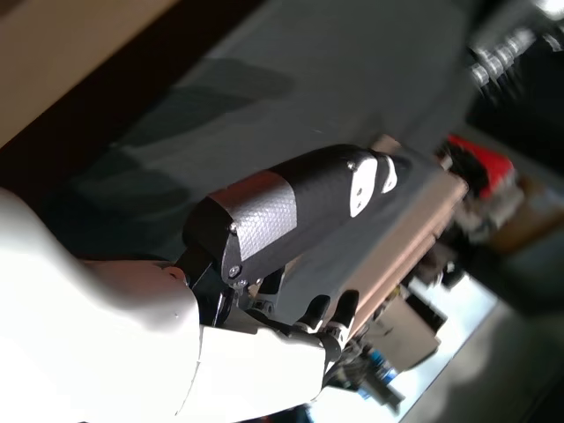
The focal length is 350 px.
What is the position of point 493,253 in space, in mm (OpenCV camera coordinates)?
(2570, 488, 4248)

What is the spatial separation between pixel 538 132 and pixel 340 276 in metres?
3.19

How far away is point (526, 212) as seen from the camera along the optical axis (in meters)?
3.70

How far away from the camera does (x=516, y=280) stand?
4202mm

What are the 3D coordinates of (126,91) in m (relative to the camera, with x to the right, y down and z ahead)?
(-0.056, -0.044, 0.123)

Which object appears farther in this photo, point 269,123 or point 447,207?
point 447,207

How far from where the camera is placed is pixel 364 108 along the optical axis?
0.28 m

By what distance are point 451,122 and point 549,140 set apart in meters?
2.84

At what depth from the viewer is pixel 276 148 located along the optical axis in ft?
0.73

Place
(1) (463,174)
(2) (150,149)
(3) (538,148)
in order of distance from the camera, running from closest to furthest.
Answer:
1. (2) (150,149)
2. (1) (463,174)
3. (3) (538,148)

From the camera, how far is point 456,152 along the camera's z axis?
1.92 metres

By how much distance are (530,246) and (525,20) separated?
4.37 metres

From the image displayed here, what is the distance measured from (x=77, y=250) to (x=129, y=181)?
0.129ft

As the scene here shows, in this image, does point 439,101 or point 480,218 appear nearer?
point 439,101

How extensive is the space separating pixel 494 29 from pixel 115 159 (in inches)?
14.75

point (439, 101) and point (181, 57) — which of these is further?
point (439, 101)

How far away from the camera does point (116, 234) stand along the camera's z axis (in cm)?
16.6

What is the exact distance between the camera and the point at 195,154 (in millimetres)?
171

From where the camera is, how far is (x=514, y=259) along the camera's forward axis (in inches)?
160.67

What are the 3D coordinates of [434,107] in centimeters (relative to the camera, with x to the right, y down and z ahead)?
(18.9, -13.4, 43.7)

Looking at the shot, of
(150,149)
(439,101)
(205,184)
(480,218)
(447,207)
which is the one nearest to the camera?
(150,149)

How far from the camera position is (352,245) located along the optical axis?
323 millimetres

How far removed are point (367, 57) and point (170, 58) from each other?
0.15 meters
